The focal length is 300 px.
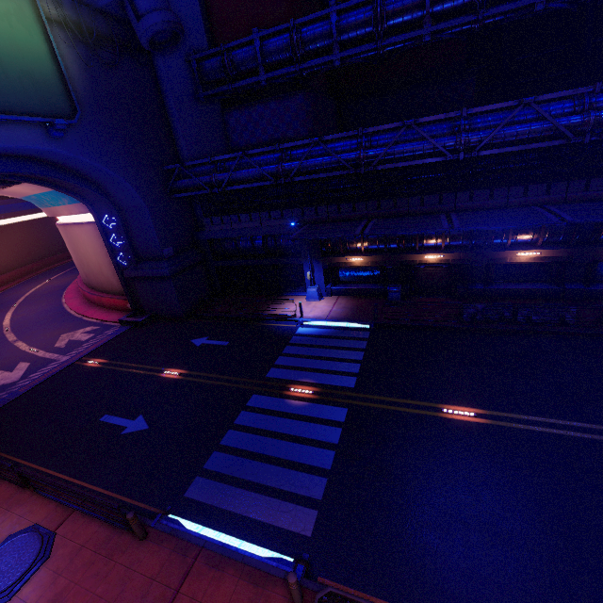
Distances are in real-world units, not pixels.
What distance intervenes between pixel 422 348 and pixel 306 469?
881 centimetres

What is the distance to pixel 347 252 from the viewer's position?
22.1 metres

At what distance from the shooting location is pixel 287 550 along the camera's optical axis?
828 centimetres

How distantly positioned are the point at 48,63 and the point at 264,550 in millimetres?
22241

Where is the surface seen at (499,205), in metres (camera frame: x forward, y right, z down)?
(16.83, 11.07, -5.34)

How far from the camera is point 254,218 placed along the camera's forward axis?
22359 millimetres

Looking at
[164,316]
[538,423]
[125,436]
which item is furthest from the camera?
[164,316]

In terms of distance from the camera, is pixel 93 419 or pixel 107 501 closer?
pixel 107 501

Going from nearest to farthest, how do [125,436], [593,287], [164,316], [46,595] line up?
[46,595] → [125,436] → [593,287] → [164,316]

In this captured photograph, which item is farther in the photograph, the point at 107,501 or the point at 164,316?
the point at 164,316

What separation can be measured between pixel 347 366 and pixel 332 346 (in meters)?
2.05

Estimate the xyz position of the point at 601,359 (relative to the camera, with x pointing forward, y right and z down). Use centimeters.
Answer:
(1318, 1312, 253)

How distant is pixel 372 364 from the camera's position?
1513 centimetres

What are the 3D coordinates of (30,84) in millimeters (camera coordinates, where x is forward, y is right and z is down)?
(13820, -12417, -9955)

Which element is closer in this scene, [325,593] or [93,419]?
[325,593]

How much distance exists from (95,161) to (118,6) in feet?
28.0

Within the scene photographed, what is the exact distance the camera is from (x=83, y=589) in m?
7.98

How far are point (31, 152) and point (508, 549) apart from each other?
971 inches

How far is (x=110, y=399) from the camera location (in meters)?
15.6

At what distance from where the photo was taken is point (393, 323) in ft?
59.1

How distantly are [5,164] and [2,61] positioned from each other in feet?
15.8

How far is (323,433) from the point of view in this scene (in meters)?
11.7

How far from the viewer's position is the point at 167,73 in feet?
68.1
